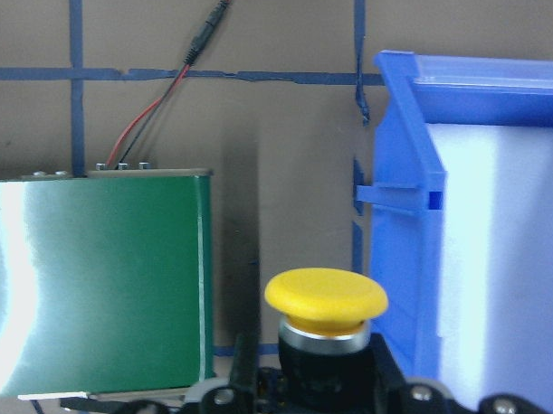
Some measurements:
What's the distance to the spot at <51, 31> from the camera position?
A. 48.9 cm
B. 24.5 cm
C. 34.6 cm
C
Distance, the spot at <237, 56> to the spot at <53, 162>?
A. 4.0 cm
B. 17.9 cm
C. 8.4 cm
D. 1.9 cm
B
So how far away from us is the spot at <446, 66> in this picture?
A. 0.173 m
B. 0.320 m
B
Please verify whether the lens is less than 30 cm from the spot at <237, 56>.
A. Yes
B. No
B
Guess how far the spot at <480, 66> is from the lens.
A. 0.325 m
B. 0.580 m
A
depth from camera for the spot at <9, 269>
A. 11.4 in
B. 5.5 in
A
